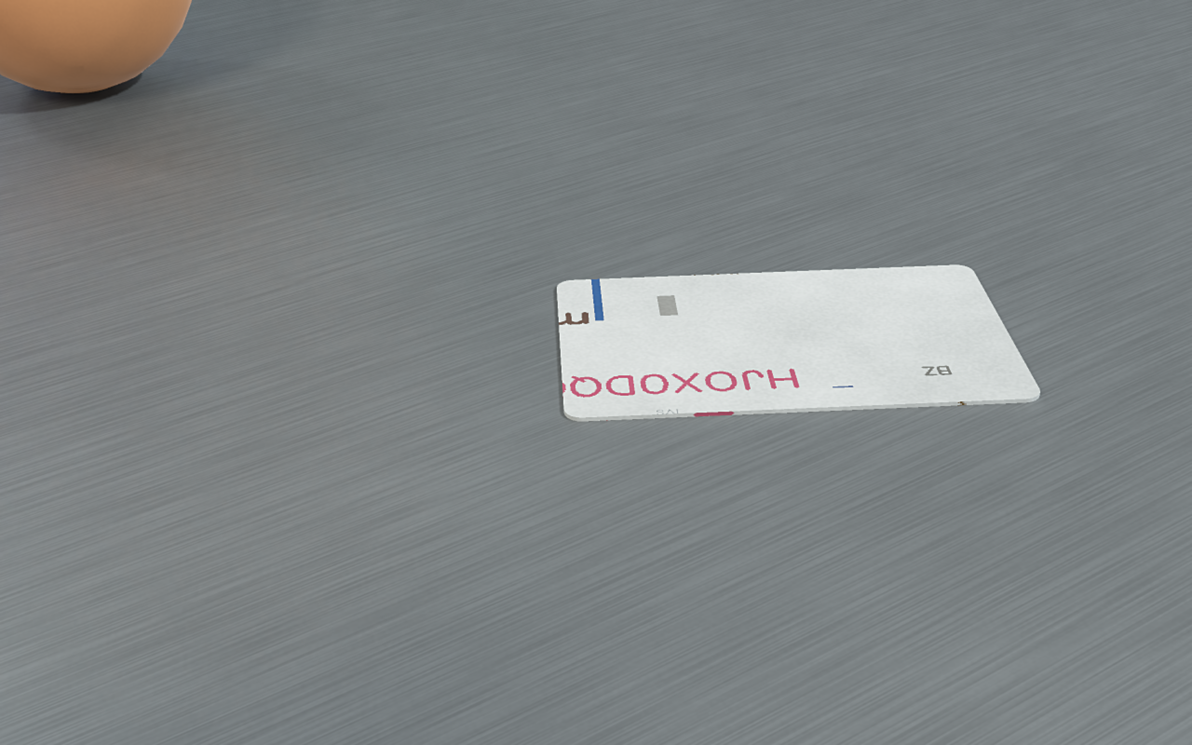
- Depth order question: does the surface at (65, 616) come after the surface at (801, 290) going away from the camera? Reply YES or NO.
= NO
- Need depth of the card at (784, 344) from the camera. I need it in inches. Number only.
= 12.1
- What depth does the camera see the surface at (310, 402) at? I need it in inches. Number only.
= 11.6
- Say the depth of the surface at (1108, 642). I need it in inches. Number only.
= 9.1
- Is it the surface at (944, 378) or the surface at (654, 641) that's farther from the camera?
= surface at (944, 378)
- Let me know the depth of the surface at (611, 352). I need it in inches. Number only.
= 12.1
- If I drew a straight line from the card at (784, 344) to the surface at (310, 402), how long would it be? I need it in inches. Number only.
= 3.5
